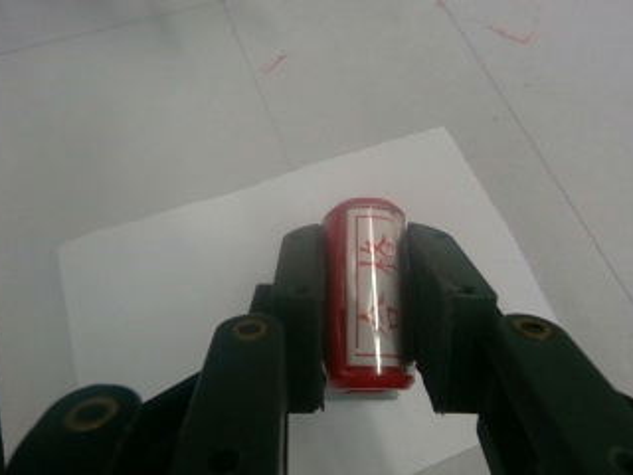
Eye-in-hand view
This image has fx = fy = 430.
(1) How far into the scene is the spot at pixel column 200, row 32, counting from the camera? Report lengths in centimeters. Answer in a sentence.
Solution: The distance from the camera to the spot at pixel column 200, row 32 comes out to 17.8 cm.
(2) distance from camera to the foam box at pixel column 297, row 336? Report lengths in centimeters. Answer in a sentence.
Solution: There isn't a foam box in this view.
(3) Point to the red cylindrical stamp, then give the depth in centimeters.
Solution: column 362, row 287, 9.2 cm
